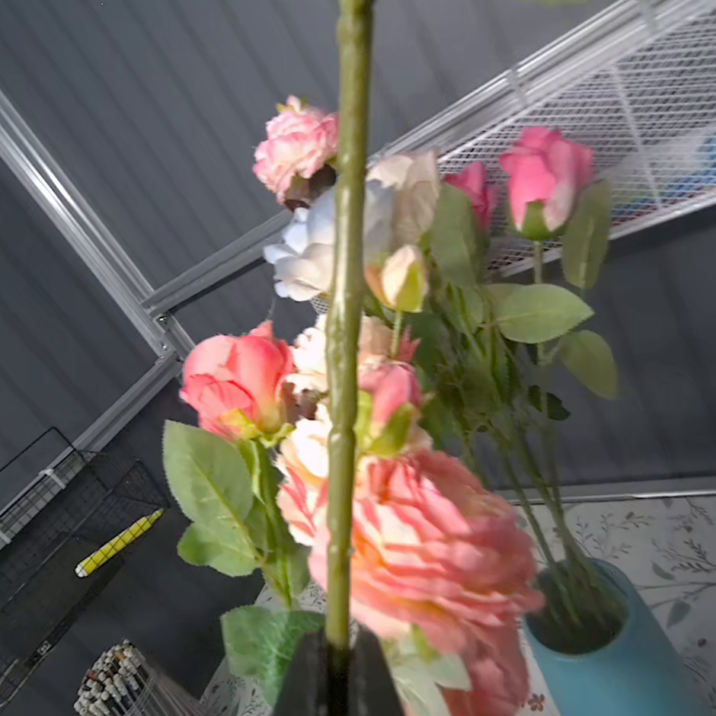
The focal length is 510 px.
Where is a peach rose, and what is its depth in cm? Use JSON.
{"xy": [238, 372], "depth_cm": 26.9}
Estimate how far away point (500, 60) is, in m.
0.446
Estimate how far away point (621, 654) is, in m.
0.292
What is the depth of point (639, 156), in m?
0.337
